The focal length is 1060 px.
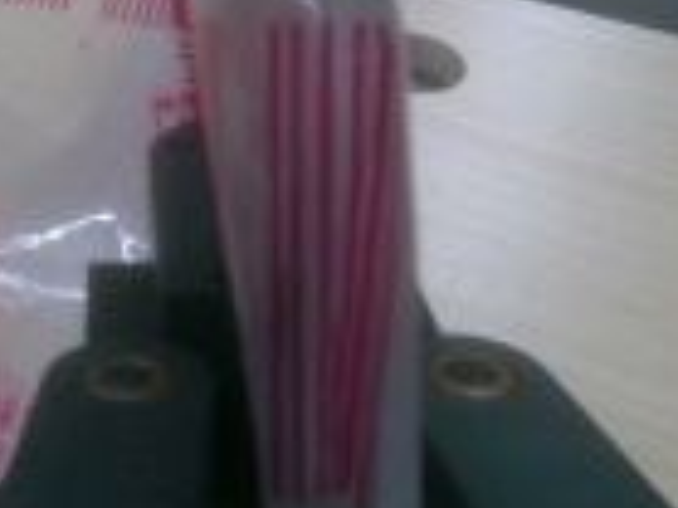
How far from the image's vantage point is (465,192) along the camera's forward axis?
38.7cm

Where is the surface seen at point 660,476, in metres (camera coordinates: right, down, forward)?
(0.081, 0.056, 0.306)

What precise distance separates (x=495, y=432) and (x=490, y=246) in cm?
29.7

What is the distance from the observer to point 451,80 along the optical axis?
0.444 m

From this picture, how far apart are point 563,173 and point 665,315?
71 millimetres

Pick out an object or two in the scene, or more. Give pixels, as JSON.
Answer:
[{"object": "bag", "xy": [299, 202]}]

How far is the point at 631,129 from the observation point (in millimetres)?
433

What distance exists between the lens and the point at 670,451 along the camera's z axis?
31.2 cm

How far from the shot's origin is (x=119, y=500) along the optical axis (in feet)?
0.202

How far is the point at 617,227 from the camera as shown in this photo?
384 mm

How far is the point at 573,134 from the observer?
0.424 metres

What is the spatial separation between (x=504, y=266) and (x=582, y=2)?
1.699 m

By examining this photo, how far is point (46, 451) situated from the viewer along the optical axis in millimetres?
65

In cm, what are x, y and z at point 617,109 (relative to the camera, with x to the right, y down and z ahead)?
(10.7, -5.8, 44.2)
